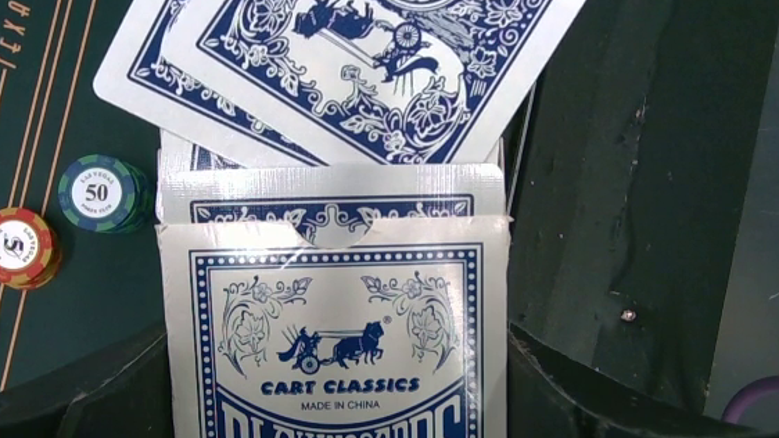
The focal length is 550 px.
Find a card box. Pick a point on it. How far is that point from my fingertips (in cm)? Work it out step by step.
Where the fingertips would meet: pixel (346, 308), depth ≈ 14.9 cm
Card box: pixel (333, 420), depth ≈ 10.2 cm
Ahead = object depth - fingertip depth = 10.2 - 14.9 = -4.7 cm
Right of the fingertips ≈ -0.1 cm
Down from the fingertips ≈ 1.6 cm
Straight-line distance = √(ahead² + right² + down²) = √((-4.7)² + (-0.1)² + 1.6²) = 5.0 cm
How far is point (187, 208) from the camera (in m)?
0.101
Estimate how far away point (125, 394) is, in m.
0.085
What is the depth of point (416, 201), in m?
0.101
